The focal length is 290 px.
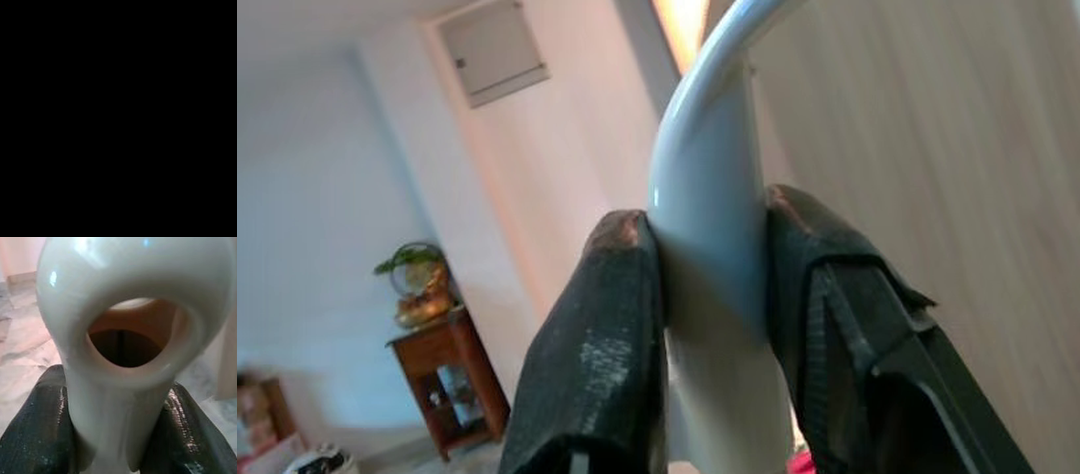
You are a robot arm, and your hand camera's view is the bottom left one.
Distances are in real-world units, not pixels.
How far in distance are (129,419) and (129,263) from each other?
31 mm

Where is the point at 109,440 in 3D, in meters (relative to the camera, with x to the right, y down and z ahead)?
(-0.002, 0.019, 0.065)

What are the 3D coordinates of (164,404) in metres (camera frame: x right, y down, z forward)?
(0.010, 0.011, 0.068)

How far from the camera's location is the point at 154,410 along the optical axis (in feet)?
0.21

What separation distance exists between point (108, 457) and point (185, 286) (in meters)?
0.04

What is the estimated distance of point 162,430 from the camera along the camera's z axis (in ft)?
0.22

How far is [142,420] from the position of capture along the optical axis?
6.3 cm

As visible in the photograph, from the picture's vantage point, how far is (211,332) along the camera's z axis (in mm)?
69

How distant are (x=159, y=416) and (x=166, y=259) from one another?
1.33 inches

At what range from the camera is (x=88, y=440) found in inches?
2.63

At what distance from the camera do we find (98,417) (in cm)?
6.1

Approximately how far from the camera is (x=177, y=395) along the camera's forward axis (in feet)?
0.24

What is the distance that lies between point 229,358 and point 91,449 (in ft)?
3.29

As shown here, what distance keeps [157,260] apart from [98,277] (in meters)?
0.01

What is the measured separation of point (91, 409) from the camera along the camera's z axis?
0.198ft

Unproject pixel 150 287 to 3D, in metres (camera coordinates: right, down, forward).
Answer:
(0.006, -0.014, 0.060)

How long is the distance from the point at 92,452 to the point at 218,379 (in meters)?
1.03

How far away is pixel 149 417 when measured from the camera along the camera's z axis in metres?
0.06
